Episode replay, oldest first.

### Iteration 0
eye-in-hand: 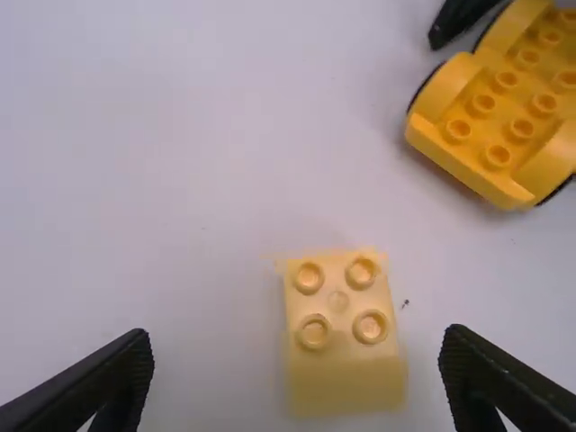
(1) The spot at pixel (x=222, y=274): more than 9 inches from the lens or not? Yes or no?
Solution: no
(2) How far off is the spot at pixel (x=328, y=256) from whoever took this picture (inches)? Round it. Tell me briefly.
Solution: 4 inches from the camera.
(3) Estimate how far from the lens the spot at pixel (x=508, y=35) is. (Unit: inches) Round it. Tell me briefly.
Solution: 6 inches.

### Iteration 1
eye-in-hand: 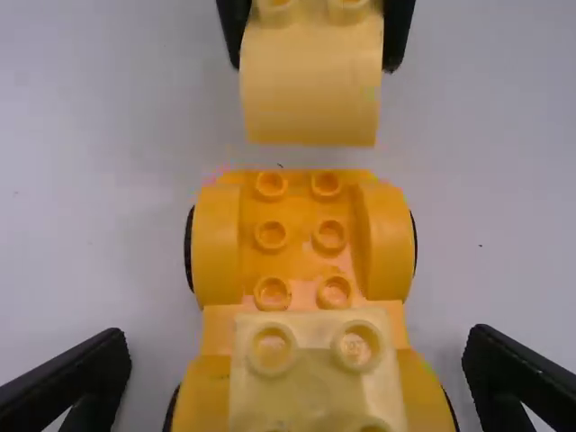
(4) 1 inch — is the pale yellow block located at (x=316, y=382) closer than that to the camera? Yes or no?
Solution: no
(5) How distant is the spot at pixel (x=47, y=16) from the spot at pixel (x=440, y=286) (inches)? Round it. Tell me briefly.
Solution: roughly 8 inches
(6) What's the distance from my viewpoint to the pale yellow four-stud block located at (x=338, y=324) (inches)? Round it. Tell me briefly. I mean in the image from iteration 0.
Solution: That's 4 inches.
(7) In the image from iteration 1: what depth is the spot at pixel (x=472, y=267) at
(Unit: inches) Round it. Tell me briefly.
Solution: Approximately 5 inches.
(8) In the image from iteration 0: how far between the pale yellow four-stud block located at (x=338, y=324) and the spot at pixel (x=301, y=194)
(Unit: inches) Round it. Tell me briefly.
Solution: Looks like 2 inches.
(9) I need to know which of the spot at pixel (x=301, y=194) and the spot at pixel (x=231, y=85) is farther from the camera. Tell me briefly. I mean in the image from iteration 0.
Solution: The spot at pixel (x=231, y=85) is more distant.
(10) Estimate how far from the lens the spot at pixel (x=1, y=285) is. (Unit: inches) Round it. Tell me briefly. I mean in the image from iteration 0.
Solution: Roughly 5 inches from the viewpoint.
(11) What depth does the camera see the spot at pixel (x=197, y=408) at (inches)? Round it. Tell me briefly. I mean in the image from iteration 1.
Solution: That's 3 inches.
